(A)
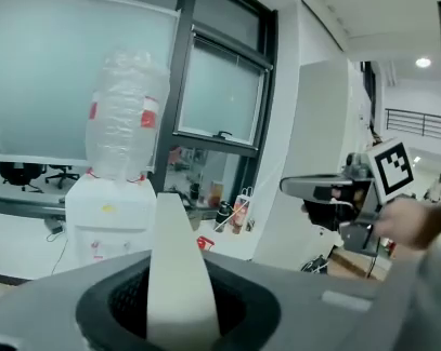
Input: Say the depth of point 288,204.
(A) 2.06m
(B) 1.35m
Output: B
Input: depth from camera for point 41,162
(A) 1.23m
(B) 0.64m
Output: B
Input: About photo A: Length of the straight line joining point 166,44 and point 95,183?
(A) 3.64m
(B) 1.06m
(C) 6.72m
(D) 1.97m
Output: B
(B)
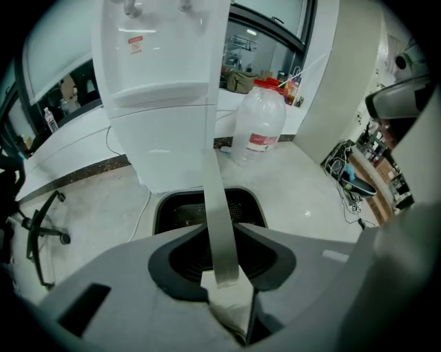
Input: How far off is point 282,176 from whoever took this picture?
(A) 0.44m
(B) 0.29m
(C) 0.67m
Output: C
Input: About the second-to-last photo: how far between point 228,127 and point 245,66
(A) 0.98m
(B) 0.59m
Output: B
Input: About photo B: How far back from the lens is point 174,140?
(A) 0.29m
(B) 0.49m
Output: A
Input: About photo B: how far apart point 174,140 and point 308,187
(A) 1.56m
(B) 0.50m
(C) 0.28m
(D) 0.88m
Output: D
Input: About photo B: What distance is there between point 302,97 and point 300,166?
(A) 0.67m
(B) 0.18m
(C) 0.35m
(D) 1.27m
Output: A
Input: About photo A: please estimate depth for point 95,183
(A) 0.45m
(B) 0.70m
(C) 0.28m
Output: A
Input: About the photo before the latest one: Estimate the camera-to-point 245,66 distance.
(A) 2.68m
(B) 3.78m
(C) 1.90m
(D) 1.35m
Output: D
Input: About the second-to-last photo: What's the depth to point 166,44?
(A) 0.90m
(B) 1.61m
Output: A
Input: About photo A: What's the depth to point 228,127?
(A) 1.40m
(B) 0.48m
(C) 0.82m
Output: A
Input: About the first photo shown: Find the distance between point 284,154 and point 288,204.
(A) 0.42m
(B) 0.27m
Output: A
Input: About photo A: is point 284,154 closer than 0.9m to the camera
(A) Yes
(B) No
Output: B
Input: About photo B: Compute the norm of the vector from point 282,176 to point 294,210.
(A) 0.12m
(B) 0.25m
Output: B
